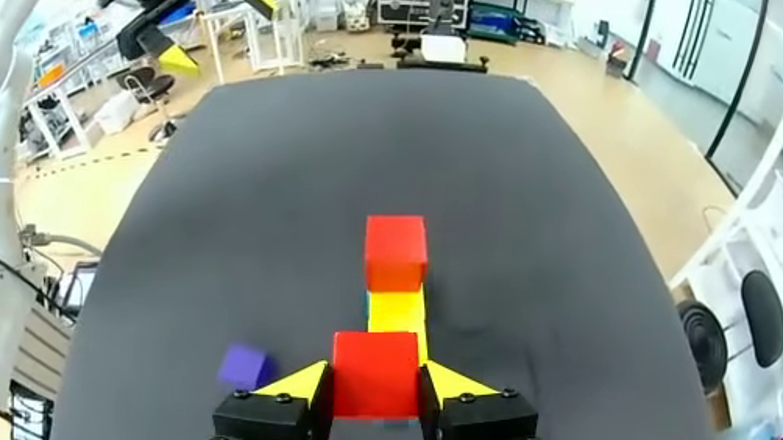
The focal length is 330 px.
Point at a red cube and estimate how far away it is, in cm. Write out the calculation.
Position in the image: (396, 237)
Endpoints: (396, 216), (396, 290)
Size in pixels = 290 - 216 = 74 px
True size ≈ 4.0 cm
Depth = focal length * true size / size in pixels = 330 * 4.0 / 74 = 17.8 cm
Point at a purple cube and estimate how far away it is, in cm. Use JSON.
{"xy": [247, 367], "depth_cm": 20.7}
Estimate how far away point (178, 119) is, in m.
2.095
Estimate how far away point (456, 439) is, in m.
0.068
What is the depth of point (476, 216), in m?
0.343
